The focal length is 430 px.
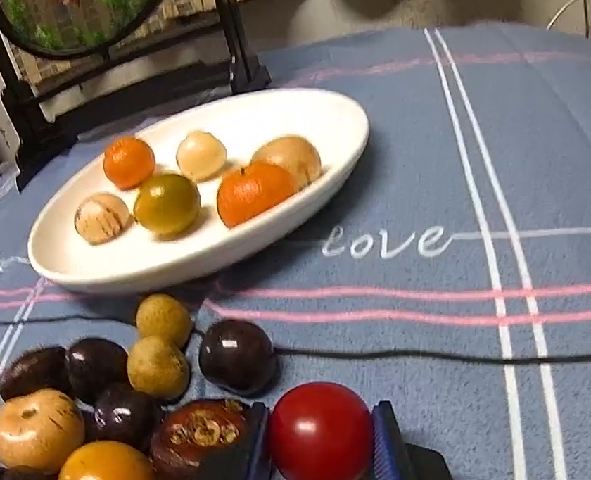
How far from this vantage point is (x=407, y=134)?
30.0cm

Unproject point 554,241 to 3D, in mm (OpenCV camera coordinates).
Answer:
(121, -3, 177)

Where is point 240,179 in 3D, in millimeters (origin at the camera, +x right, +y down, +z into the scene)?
(-30, -33, 230)

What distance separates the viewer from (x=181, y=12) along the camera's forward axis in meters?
0.930

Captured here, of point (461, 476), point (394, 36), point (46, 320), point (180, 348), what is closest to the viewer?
point (461, 476)

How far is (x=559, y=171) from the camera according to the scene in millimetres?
218

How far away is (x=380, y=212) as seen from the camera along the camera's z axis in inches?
9.34

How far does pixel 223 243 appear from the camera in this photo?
19.8 cm

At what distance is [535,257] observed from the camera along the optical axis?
0.570 ft

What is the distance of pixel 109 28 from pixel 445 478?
0.574 meters

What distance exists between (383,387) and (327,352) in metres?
0.030

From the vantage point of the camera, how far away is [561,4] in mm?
822

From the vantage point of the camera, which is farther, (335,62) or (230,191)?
(335,62)

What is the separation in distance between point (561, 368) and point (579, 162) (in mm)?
152

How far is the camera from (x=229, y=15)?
44.1 centimetres

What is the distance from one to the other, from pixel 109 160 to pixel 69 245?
88mm

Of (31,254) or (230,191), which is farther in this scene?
(31,254)

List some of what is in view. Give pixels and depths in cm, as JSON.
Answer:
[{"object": "brown fruit", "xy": [200, 441], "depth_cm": 13.0}]
